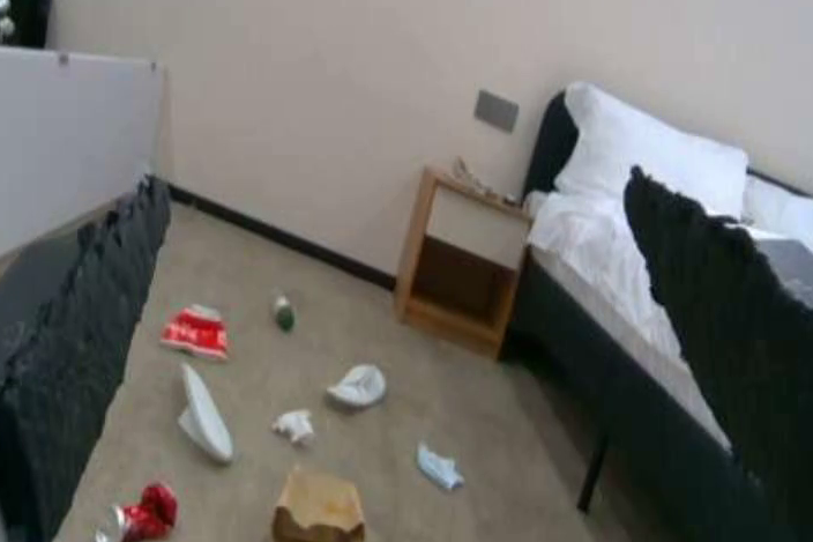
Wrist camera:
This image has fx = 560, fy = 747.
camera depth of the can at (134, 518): 82.9 centimeters.
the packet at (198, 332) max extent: 14.8 centimeters.
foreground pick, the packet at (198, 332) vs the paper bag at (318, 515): The paper bag.
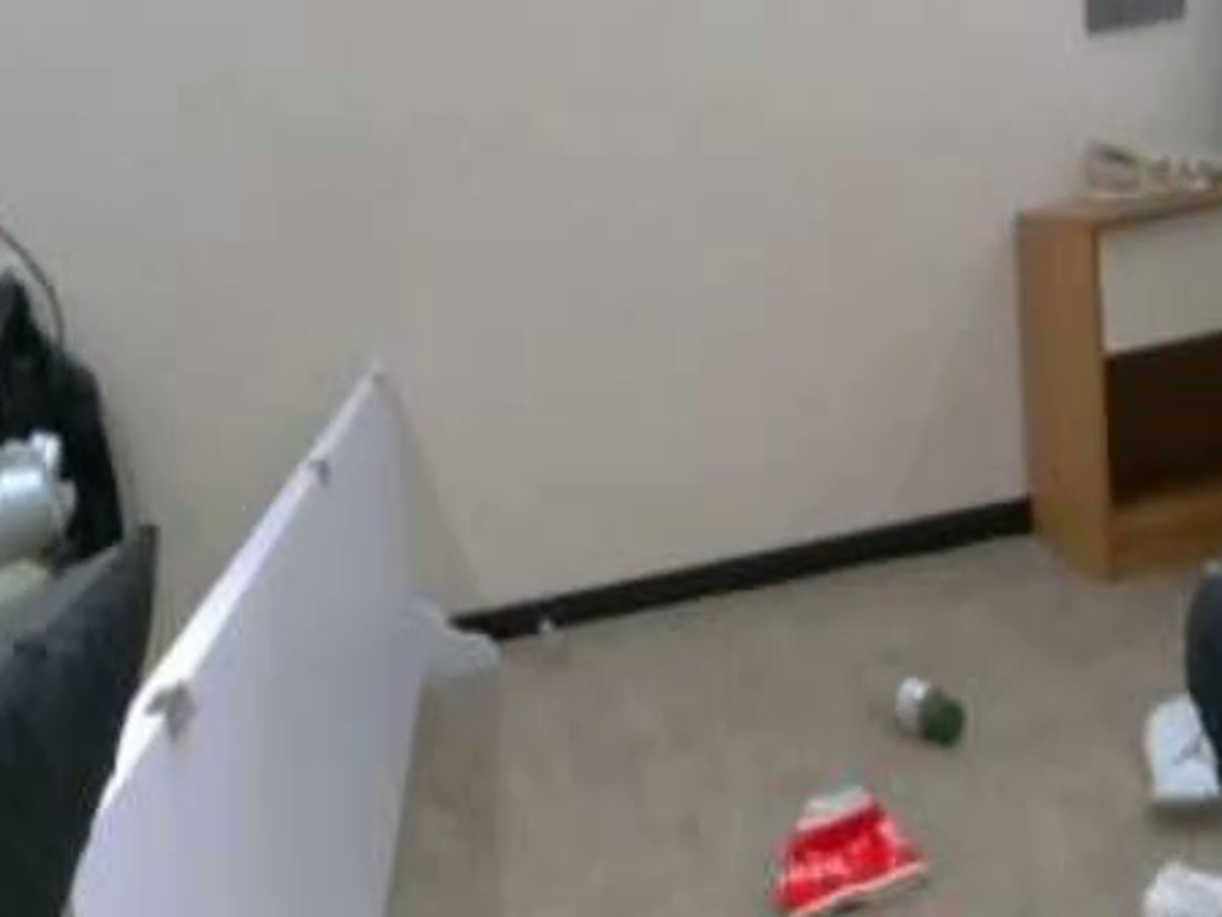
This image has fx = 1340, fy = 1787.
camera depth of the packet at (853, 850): 142.6 centimeters.
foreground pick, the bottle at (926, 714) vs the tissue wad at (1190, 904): The tissue wad.
